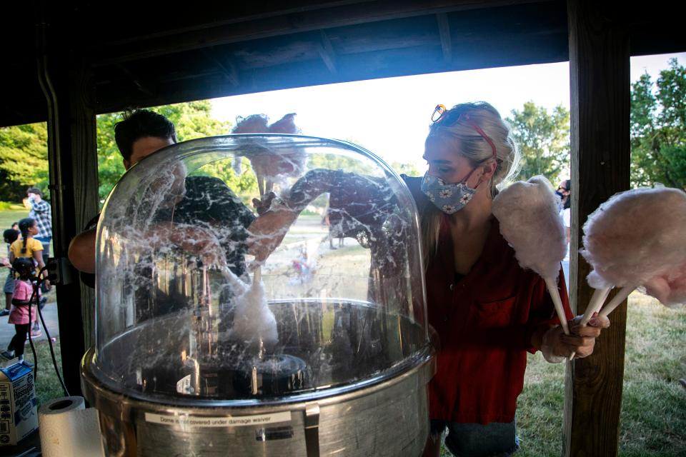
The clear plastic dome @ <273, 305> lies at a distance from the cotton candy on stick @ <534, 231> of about 21.6 inches.
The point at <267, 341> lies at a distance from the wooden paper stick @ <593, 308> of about 25.4 inches.
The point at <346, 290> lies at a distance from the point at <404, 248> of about 6.1 inches.
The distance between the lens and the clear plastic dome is 38.2 inches.
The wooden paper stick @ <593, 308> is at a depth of 38.5 inches.
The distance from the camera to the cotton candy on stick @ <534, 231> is 39.5 inches.
